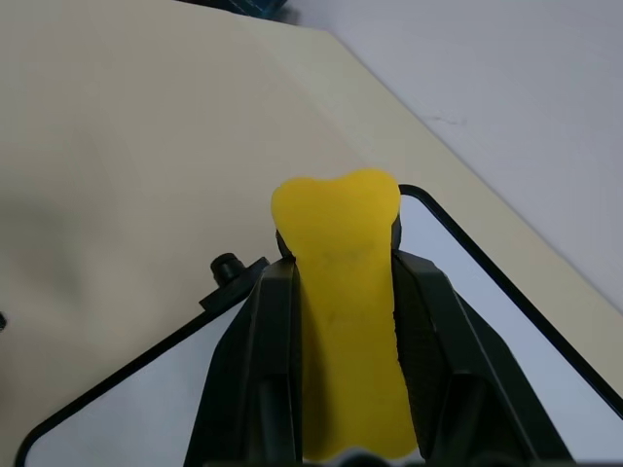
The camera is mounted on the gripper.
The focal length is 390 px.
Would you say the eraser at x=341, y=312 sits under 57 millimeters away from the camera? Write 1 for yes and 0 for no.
0
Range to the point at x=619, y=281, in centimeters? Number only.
32.7
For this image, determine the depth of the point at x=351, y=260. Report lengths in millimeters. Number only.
94
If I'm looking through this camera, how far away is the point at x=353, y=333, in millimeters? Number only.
90
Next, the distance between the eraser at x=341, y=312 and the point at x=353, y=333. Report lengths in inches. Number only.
0.2
